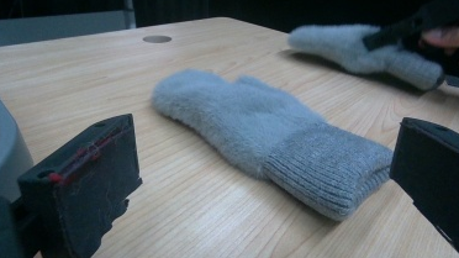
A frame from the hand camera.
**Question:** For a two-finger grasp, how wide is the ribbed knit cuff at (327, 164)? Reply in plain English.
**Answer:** Probably around 66 millimeters.

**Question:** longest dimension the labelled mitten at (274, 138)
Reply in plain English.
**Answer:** close to 205 millimeters

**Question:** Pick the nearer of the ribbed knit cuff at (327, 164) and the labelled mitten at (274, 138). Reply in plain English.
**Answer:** The ribbed knit cuff sits closer.

